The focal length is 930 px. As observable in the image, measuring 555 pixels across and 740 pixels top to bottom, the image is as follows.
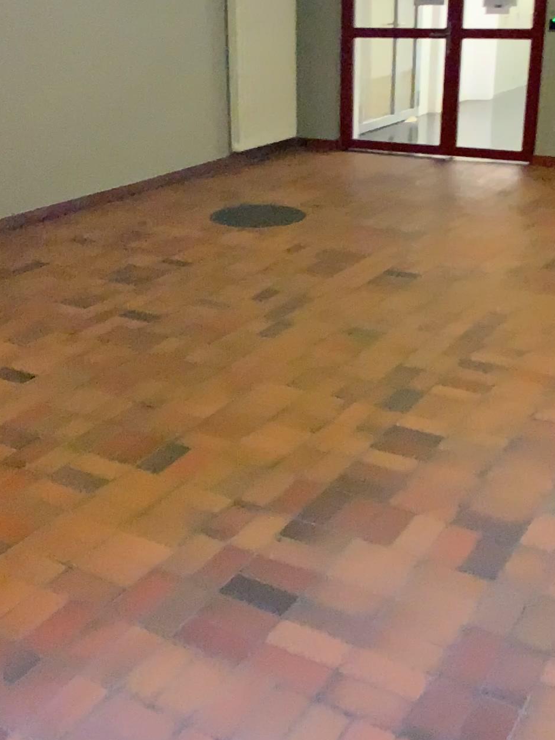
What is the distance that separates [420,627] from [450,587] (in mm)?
191

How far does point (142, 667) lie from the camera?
7.32ft

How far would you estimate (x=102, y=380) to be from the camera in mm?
3772

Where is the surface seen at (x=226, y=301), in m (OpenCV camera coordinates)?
(-0.26, -0.34, 4.66)

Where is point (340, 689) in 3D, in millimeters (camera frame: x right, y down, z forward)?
(142, 713, 2158)

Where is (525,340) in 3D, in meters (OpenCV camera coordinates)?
(1.09, -0.13, 4.12)

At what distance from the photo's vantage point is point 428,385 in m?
3.71

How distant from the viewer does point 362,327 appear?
4.29 metres

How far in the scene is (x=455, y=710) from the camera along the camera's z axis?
6.87 ft

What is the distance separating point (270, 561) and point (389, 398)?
115 centimetres

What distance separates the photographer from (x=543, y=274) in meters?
4.96

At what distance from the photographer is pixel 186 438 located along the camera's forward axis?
3.31 m

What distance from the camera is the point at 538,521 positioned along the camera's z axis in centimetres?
280

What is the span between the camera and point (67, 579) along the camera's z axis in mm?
2546

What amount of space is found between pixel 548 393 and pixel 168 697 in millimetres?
2068
